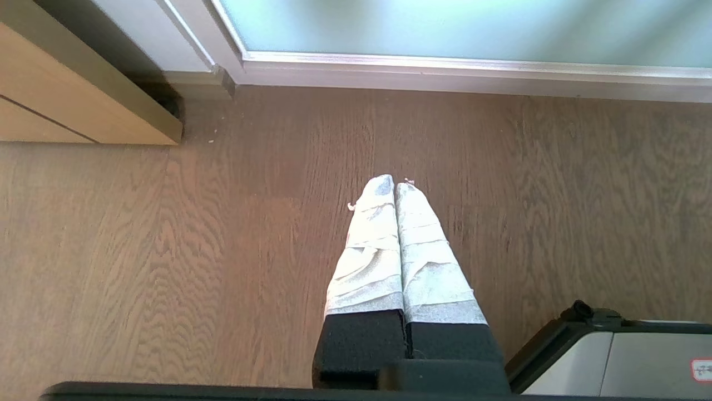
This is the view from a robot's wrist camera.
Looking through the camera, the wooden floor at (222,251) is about 67 cm away.
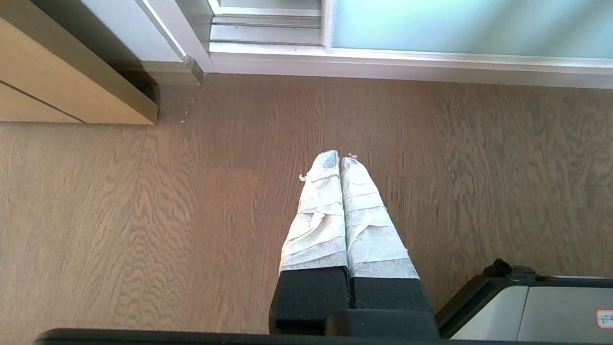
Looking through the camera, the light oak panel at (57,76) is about 49 cm away.
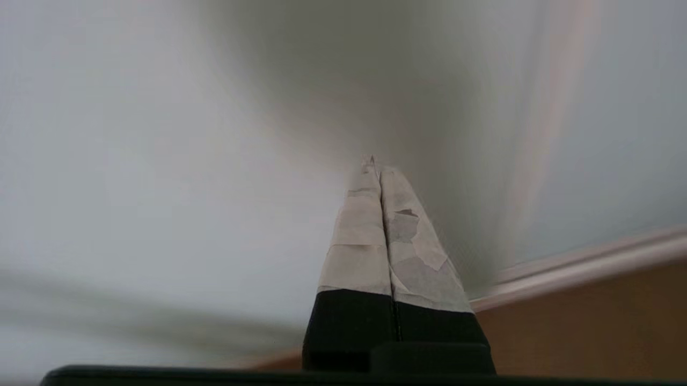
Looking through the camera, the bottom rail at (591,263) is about 71 cm away.
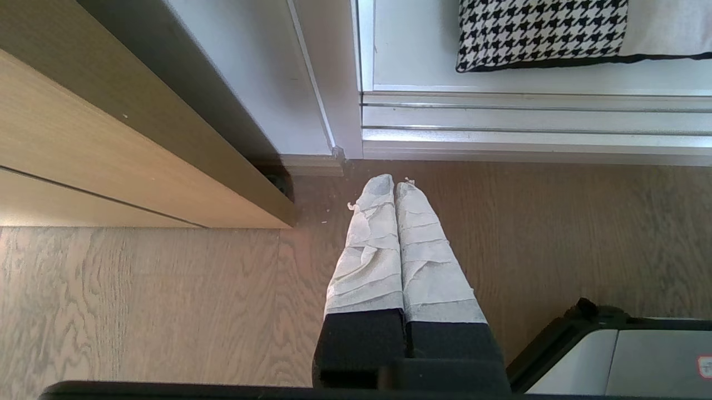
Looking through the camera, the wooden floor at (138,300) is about 66 cm away.
